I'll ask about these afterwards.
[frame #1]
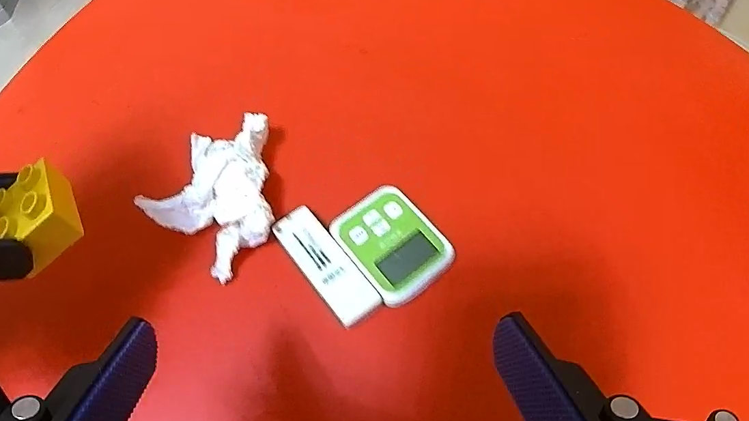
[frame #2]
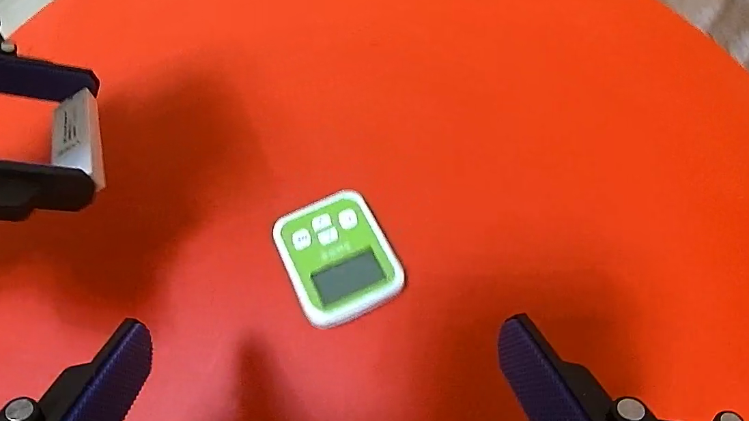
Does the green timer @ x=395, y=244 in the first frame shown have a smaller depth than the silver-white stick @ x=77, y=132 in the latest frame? nope
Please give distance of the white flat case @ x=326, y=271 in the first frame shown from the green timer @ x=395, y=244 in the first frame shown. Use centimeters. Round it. approximately 3 cm
